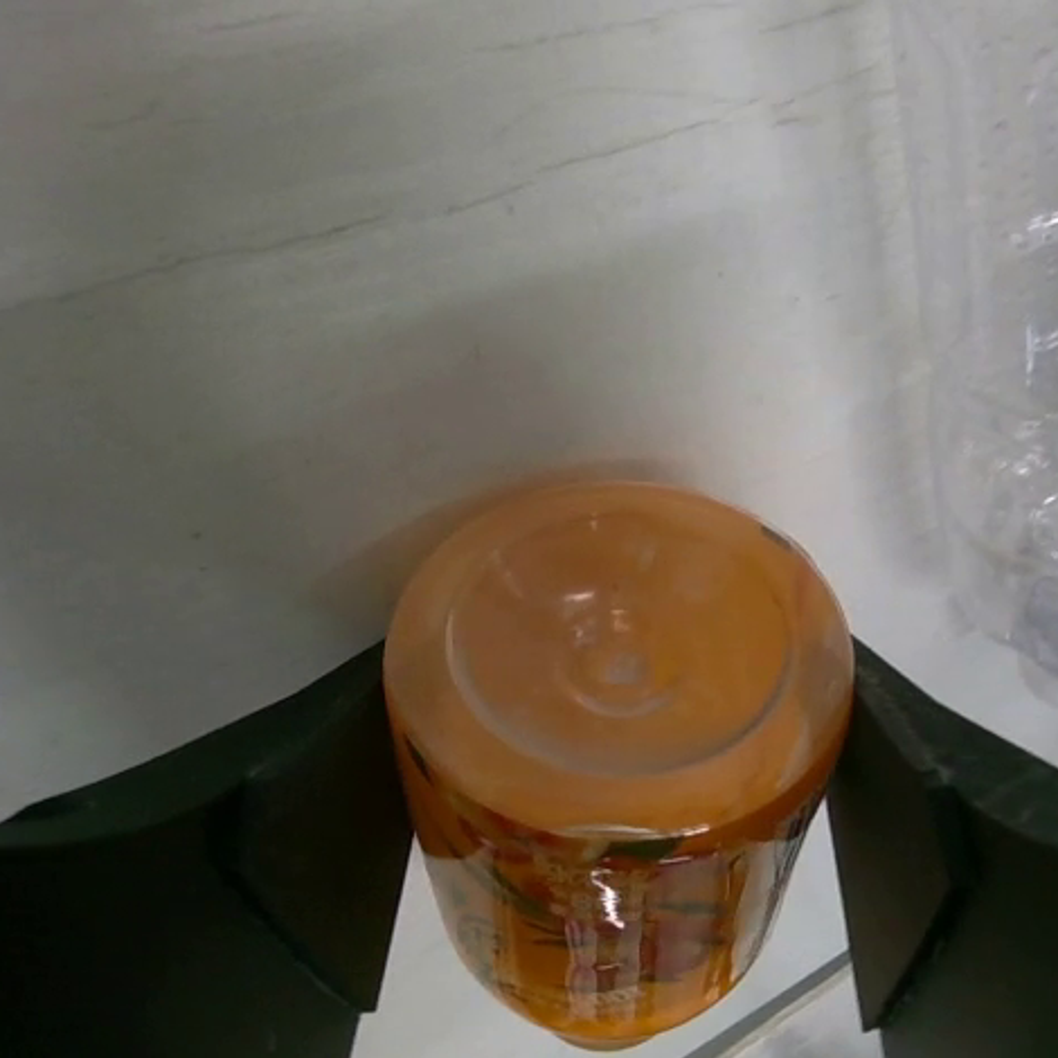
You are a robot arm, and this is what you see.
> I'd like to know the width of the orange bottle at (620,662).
~2.2 inches
